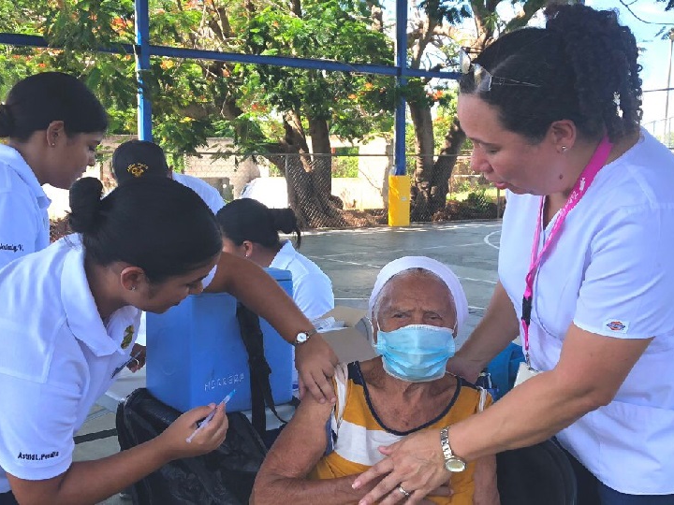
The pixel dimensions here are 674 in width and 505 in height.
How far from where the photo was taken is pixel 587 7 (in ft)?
4.41

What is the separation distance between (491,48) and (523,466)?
0.99 metres

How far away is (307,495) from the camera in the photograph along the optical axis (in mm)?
1716

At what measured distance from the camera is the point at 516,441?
1.40 meters

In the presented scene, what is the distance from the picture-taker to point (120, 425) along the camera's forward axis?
200 centimetres

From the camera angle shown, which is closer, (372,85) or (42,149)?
(42,149)

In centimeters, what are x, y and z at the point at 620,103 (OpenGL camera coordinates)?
(53, 28, -132)

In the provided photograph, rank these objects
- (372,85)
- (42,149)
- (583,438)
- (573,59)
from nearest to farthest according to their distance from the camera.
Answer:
1. (573,59)
2. (583,438)
3. (42,149)
4. (372,85)

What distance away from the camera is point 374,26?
1615cm

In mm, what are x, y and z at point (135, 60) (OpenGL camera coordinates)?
(-3085, 2942, -10616)

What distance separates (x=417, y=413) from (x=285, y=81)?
1278cm

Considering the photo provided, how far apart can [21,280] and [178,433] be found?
0.47 meters

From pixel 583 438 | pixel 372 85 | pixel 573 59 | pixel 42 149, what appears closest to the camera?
pixel 573 59

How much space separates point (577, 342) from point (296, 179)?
1474 centimetres

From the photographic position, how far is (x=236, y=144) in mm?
14251

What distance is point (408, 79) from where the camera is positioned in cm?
1485

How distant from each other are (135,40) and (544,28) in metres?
9.91

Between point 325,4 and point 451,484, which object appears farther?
point 325,4

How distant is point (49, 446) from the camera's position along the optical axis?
4.32 feet

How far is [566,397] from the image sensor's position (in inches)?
52.2

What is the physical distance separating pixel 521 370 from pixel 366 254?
922 centimetres

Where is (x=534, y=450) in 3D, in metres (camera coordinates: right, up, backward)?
(0.46, -0.47, -1.66)

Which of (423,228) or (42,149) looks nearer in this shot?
(42,149)
